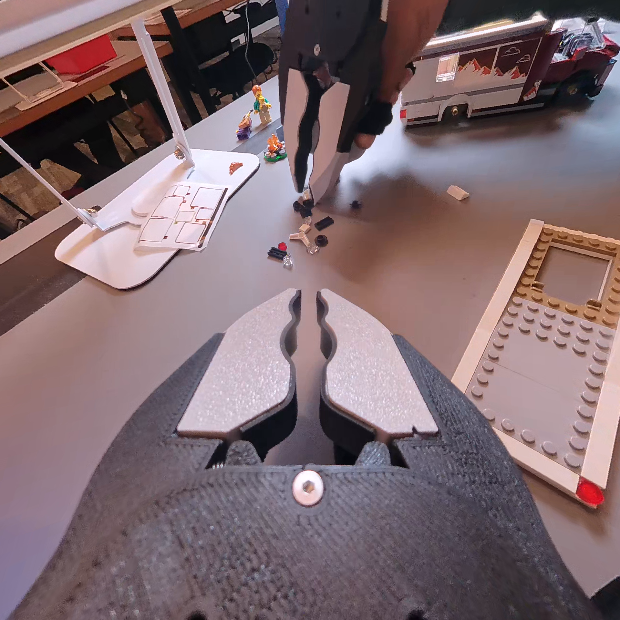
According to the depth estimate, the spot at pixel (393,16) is 0.18 m from the camera.
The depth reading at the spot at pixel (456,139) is 0.27 m.
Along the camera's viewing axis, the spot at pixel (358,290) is 0.19 m out.
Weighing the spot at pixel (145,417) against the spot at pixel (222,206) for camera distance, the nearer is the spot at pixel (145,417).
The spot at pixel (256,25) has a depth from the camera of 1.57 m.
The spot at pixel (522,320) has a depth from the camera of 0.15 m.
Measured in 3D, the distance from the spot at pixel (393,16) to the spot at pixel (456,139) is 0.13 m.
